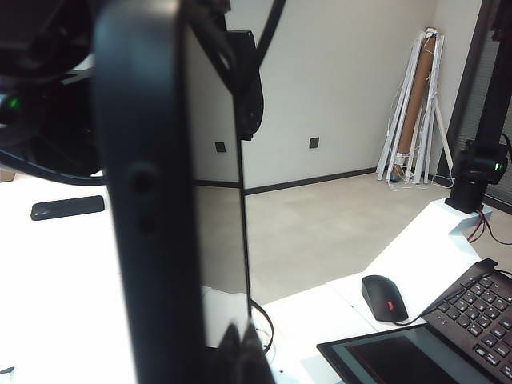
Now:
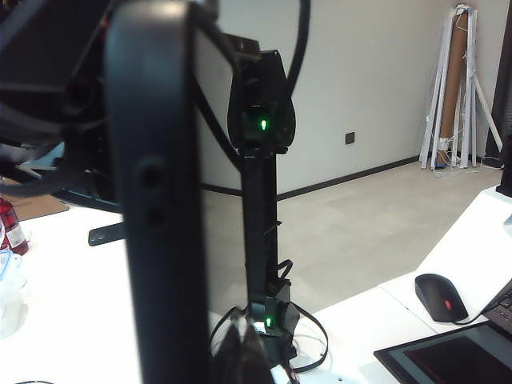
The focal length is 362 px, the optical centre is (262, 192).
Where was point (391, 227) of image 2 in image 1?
[344, 233]
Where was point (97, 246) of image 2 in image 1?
[41, 221]
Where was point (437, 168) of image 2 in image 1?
[391, 181]
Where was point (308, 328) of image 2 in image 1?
[256, 320]
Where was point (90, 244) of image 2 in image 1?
[33, 218]
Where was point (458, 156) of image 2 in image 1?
[412, 172]
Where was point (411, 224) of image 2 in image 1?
[363, 231]
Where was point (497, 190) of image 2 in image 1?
[446, 202]
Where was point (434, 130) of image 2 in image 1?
[392, 145]
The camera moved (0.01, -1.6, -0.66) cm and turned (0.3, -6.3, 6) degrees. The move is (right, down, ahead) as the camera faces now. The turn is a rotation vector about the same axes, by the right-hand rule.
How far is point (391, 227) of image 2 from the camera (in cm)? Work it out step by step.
In image 1: (344, 233)
Lens distortion: small
With the camera's turn undone = (344, 233) rotated by (-0.3, 6.3, -6) degrees = (391, 225)
Shift in y = 225 - 227 = -2 px, too small to triangulate
Estimated depth ≈ 251.1 cm
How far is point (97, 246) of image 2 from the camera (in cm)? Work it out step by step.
In image 1: (41, 221)
Lens distortion: small
With the camera's turn undone = (41, 221) rotated by (-0.3, 6.3, -6) degrees = (96, 241)
Shift in y = 241 - 246 = -5 px, too small to triangulate
Estimated depth ≈ 95.6 cm
